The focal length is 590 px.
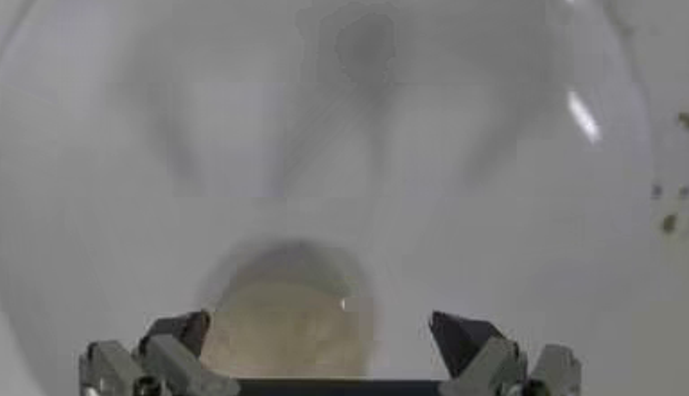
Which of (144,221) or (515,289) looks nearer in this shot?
(144,221)

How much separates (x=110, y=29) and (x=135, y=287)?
12.5cm

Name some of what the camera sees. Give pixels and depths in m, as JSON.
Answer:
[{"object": "bun", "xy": [284, 321], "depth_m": 0.288}]

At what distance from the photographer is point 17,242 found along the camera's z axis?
263mm

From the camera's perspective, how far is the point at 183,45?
27.4 centimetres

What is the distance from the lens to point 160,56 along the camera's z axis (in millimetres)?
272

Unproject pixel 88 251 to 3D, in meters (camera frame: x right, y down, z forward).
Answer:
(-0.125, 0.026, 0.276)

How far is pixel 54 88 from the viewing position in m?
0.257

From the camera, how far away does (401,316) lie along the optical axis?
1.023 feet

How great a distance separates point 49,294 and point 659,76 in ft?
1.093

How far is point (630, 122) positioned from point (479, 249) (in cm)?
9.9

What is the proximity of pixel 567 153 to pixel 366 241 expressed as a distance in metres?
0.114

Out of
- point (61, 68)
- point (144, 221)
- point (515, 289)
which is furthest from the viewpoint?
point (515, 289)

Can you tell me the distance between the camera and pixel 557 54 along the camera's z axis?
302 mm

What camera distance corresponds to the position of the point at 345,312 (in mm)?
303

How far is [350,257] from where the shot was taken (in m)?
0.304

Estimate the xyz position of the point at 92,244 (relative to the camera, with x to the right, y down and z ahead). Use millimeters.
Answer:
(-123, 23, 276)
